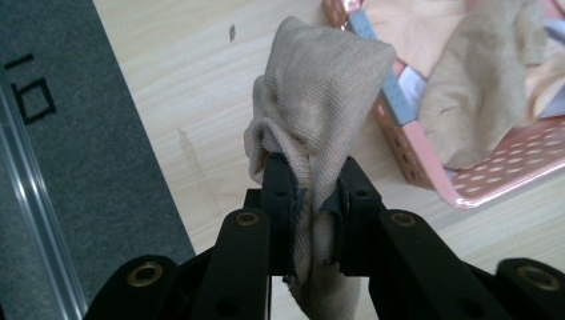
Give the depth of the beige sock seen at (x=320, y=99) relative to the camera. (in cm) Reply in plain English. That's 9.0 centimeters.
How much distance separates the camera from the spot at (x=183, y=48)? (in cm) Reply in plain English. I'd estimate 27.5 centimeters.
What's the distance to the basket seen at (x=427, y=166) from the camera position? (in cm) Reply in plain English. That's 18.3 centimeters.
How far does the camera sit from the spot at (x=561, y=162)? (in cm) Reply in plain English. Roughly 17.9 centimeters from the viewpoint.
